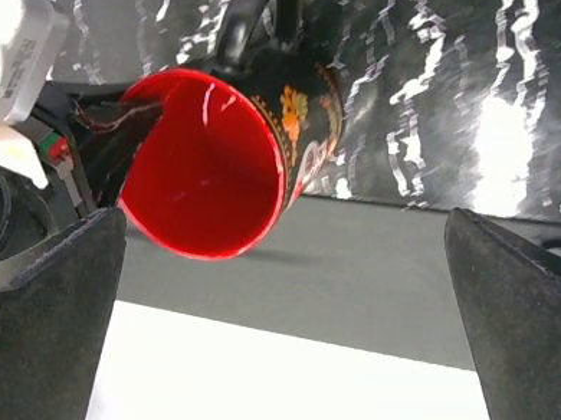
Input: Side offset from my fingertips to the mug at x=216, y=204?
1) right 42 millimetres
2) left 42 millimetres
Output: 2
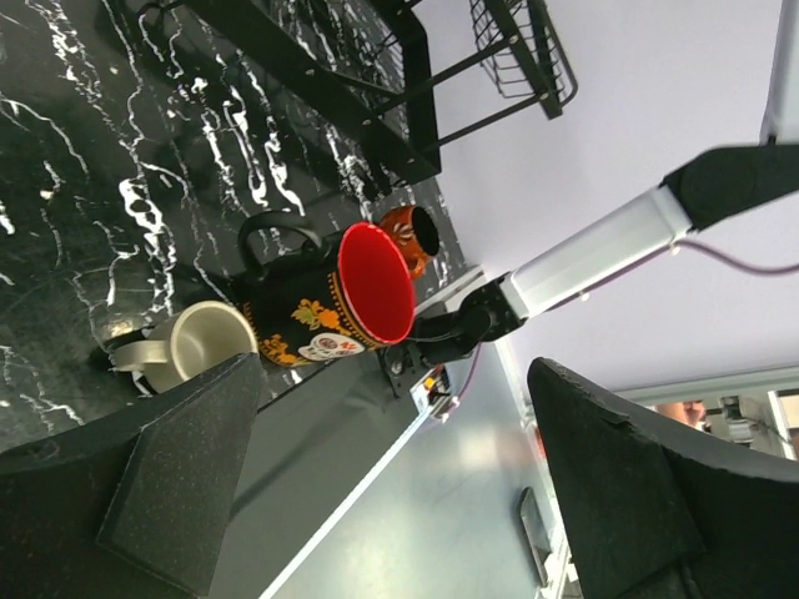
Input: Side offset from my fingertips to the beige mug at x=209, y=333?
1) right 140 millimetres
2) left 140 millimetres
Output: 2
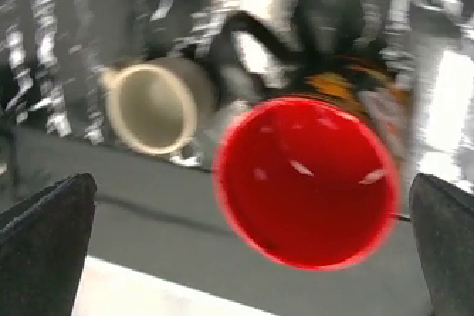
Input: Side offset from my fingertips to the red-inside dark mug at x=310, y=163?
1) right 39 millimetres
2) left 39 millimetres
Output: 1
